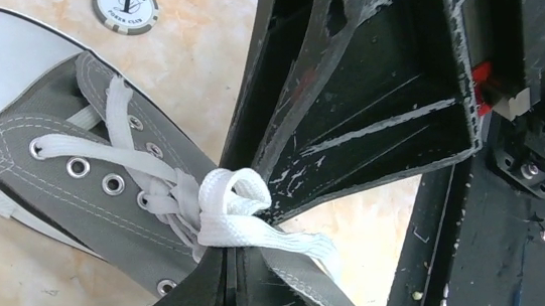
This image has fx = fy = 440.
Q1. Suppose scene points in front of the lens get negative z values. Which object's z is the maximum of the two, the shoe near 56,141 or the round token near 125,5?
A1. The shoe.

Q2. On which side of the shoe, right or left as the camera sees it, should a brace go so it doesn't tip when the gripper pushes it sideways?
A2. Left.

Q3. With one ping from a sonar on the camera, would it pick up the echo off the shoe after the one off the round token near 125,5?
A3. No.

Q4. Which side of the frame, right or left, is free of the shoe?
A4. Right.

